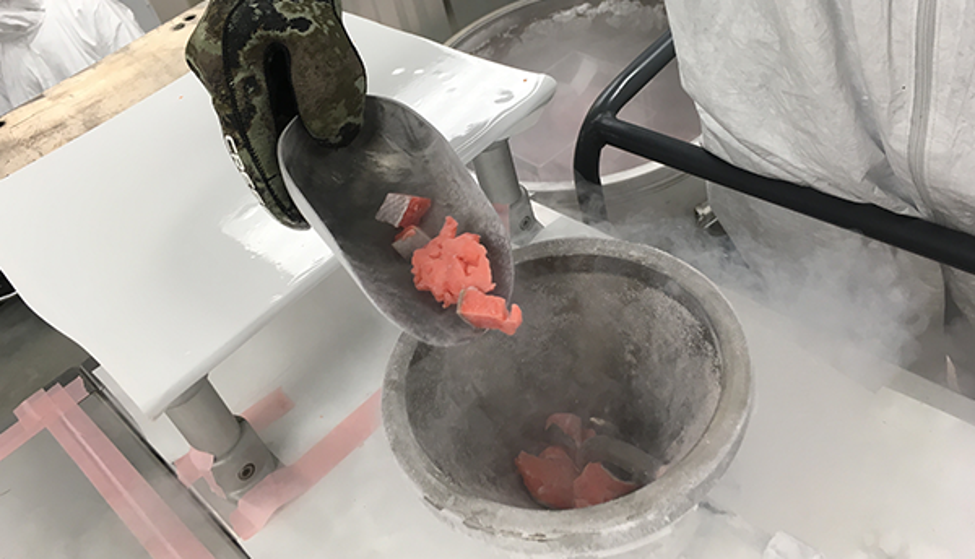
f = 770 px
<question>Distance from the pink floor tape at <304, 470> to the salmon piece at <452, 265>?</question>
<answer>12 inches</answer>
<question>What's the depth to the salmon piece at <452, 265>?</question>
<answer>22 inches</answer>
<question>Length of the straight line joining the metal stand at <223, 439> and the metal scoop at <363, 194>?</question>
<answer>10 inches</answer>
